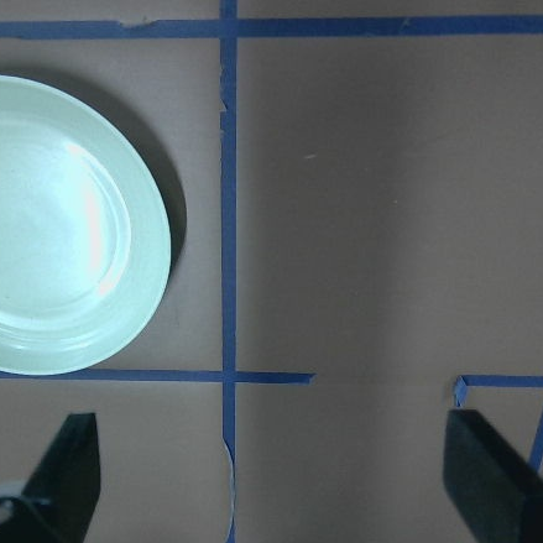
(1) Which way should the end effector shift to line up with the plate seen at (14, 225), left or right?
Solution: Left
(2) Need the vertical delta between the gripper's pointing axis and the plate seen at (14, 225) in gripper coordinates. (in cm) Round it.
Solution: 3 cm up
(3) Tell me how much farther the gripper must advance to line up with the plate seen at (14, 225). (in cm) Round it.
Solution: 23 cm
